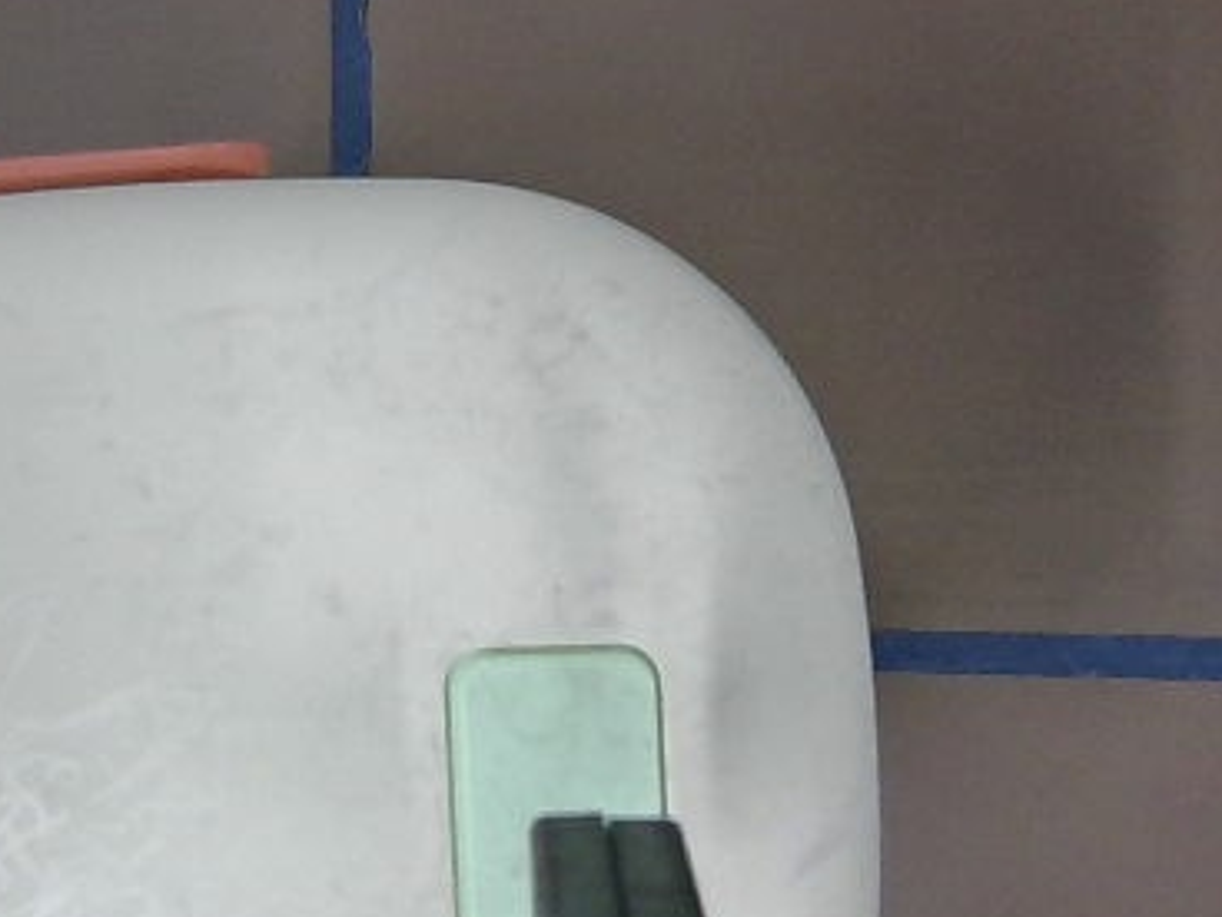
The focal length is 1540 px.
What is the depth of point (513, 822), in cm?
18.7
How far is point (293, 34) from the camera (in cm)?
38.1
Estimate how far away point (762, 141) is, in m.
0.37
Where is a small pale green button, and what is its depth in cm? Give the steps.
Location: (556, 729)
Opposite edges: (451, 815), (664, 805)
Size in the image = √((664 - 451)² + (815 - 805)²) = 213 px
True size ≈ 2.6 cm
Depth = focal length × true size / size in the image = 1540 × 2.6 / 213 = 18.8 cm
